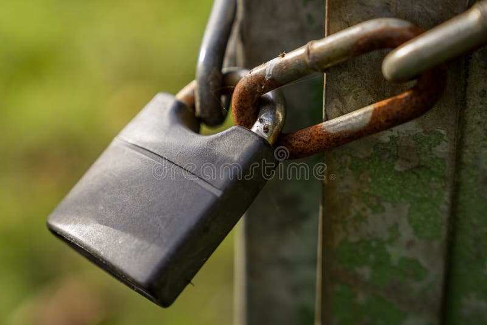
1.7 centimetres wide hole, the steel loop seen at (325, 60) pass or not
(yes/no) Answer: No
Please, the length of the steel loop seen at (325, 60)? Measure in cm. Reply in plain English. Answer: 6.3 centimetres, roughly.
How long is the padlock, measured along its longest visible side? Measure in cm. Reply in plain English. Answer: My estimate is 8.3 centimetres.
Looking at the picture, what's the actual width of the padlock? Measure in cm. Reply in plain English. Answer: I'd estimate 5.0 centimetres.
